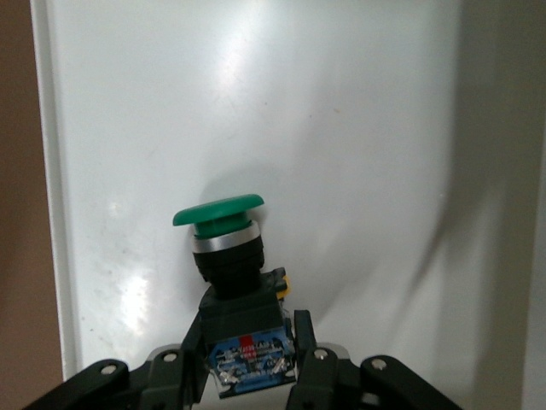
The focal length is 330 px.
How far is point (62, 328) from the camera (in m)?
0.161
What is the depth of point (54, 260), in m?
0.158
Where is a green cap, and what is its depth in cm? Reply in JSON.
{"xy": [223, 217], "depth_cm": 12.9}
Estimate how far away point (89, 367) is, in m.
0.109
